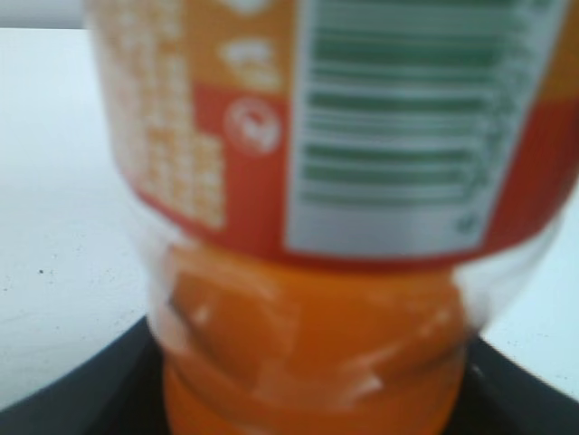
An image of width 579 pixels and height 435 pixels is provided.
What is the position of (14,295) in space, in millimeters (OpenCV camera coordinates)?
(-96, 33, 157)

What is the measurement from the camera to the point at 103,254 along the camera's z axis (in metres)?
0.176

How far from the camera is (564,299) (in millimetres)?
165

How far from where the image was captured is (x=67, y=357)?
138 mm

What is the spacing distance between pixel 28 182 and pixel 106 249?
0.217ft

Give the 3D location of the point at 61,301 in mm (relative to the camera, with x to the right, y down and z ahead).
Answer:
(-79, 34, 156)

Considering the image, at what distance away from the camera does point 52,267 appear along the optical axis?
0.553 ft

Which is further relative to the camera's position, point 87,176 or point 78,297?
point 87,176

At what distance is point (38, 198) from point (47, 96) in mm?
93

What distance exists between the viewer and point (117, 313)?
0.152 meters

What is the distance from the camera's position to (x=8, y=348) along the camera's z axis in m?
0.140

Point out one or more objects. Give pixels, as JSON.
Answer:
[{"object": "bottle", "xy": [316, 334]}]

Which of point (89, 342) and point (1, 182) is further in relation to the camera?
point (1, 182)

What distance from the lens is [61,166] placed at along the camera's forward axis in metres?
0.223

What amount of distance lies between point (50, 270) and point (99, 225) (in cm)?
2.9

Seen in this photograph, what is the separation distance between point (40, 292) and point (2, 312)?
1.3 centimetres

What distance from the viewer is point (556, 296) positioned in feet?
0.542
